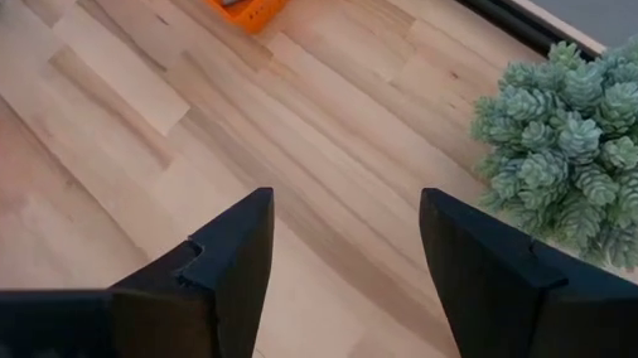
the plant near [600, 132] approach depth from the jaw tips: 11 cm
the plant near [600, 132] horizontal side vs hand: right
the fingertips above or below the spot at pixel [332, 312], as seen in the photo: above
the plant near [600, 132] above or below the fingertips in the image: above
